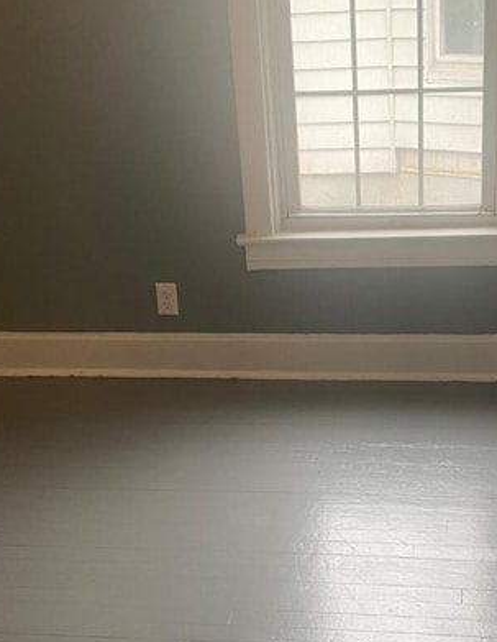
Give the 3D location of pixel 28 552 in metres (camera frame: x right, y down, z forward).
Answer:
(-0.53, 0.56, 2.59)

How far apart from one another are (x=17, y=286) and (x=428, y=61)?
1.49m

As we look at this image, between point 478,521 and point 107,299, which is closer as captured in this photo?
point 478,521

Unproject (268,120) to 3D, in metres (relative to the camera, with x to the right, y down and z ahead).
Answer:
(0.06, -0.60, 3.15)

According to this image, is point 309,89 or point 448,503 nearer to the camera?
point 448,503

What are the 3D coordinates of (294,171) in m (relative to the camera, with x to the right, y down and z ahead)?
(0.14, -0.46, 3.26)

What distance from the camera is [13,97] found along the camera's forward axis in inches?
128

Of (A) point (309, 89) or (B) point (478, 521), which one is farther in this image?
(A) point (309, 89)

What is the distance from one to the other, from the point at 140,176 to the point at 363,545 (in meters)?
1.39

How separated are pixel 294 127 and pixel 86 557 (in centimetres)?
143

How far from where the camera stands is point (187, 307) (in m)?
3.39

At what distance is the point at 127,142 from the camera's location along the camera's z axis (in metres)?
3.25

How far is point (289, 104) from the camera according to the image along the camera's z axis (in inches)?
125

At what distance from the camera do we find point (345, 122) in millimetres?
3174

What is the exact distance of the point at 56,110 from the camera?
325 centimetres

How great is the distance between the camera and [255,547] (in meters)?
2.52

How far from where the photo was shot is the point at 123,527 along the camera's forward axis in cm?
265

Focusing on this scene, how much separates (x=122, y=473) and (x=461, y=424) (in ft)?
3.19

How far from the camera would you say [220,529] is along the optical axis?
2.61 metres

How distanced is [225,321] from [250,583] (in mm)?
1157

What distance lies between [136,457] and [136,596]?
646mm
